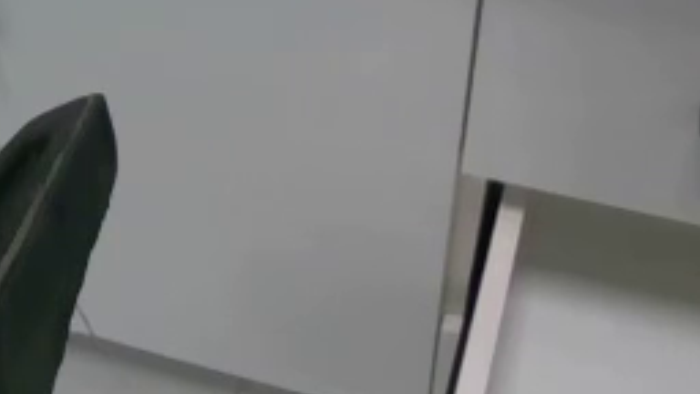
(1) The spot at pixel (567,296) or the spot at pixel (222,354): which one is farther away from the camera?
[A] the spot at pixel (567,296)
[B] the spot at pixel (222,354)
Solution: [B]
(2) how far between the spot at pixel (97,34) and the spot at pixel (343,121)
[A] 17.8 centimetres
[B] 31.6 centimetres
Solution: [A]
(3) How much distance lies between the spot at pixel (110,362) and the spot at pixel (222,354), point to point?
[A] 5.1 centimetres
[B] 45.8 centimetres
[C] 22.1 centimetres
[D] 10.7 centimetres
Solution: [C]
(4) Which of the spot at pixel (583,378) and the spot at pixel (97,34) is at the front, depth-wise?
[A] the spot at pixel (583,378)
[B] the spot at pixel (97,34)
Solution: [B]
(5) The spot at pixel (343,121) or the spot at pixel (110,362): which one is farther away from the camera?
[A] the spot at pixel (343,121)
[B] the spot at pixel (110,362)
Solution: [B]
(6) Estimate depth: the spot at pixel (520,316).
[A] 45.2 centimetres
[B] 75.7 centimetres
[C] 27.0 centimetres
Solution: [B]
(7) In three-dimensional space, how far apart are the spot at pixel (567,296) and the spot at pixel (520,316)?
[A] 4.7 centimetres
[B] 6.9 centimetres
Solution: [A]
